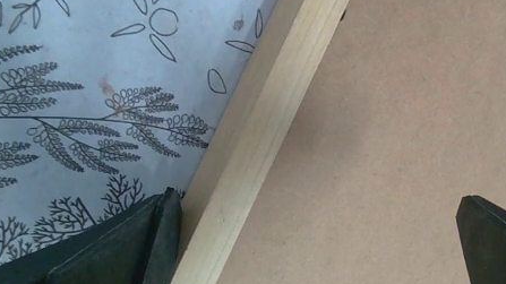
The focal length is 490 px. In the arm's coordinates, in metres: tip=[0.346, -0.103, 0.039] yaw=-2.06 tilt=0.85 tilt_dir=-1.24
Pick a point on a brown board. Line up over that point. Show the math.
Brown board: pixel (469, 101)
Where the gripper would land: (274, 177)
Offset right in the picture ≈ 0.106 m
Offset up in the picture ≈ 0.013 m
Picture right, in the arm's axes = (cos(yaw), sin(yaw)) = (cos(-2.06), sin(-2.06)) = (-0.470, -0.883)
Picture up, in the arm's axes = (-sin(yaw), cos(yaw)) = (0.883, -0.470)
Move = offset right × picture right + offset up × picture up = 0.106 × (-0.470, -0.883) + 0.013 × (0.883, -0.470) = (-0.038, -0.100) m
Target = tip + move = (0.346, -0.103) + (-0.038, -0.100) = (0.308, -0.203) m
Distance to move = √((-0.038)² + (-0.100)²) = 0.107 m
Lined up already (within 0.02 m)? 0.107 ≥ 0.02, so no
